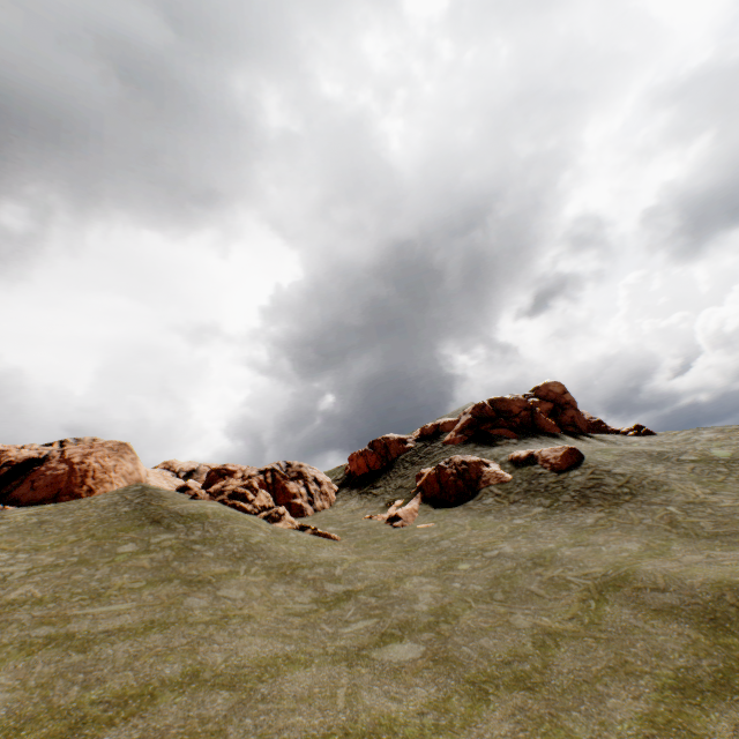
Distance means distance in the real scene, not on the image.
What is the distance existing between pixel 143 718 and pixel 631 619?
12.9 metres

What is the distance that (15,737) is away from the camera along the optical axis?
7.14 metres

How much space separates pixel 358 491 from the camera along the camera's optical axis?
36688 millimetres

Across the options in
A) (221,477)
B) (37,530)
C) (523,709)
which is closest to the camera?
(523,709)

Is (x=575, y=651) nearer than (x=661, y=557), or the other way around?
(x=575, y=651)

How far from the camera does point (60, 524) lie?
20812mm

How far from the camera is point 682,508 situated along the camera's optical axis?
18.4 meters

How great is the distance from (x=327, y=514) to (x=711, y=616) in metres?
26.0

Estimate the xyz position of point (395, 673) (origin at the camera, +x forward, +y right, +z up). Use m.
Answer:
(9.81, 0.69, -8.08)

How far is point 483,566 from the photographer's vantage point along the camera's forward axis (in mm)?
16125

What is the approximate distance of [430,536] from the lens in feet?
70.8

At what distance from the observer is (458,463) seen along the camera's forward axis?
2952 centimetres

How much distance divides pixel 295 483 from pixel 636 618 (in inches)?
1095

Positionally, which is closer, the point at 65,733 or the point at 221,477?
the point at 65,733

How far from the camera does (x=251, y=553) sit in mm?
17422

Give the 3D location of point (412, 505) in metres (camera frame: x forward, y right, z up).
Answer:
(27.64, 3.24, -10.15)

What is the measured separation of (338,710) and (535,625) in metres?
6.74

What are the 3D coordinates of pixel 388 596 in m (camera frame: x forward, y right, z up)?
(14.15, 0.73, -8.69)

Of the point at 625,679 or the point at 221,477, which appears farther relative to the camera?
the point at 221,477

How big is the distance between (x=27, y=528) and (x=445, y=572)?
22.4m

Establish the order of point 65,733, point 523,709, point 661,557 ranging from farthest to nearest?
point 661,557 > point 523,709 > point 65,733

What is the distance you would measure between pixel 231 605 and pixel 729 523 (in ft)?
68.5

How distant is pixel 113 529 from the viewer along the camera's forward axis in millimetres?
19359
